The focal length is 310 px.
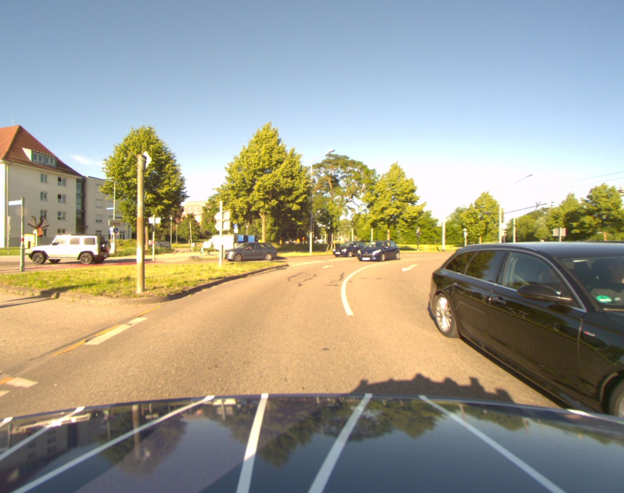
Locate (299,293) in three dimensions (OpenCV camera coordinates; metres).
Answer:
(-0.51, 1.56, 10.44)

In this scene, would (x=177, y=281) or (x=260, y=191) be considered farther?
(x=260, y=191)

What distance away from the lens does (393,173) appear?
136 feet

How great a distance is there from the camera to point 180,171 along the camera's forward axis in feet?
88.6

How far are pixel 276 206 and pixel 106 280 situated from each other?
16468mm

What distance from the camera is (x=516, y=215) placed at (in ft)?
153

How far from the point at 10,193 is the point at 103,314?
4648 cm

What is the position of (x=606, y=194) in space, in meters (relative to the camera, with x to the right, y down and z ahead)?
(38.92, -7.07, 48.05)

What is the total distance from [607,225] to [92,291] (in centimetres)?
5991

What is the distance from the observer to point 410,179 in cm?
4109

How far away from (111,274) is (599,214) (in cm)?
5739

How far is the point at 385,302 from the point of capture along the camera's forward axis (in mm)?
8869

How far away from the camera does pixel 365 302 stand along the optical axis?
8.75 meters

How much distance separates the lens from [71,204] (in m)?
44.0

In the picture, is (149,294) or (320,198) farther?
(320,198)

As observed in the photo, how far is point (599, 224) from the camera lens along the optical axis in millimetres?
48146

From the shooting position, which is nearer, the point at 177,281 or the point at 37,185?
the point at 177,281

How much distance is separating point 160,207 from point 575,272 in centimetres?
2837

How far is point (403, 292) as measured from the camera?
1048 centimetres

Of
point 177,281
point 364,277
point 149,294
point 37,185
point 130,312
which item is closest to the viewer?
point 130,312

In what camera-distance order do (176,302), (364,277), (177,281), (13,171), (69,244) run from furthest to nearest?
1. (13,171)
2. (69,244)
3. (364,277)
4. (177,281)
5. (176,302)

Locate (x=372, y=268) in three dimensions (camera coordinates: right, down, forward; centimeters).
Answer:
(338, 132, 1908)

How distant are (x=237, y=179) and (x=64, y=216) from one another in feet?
121
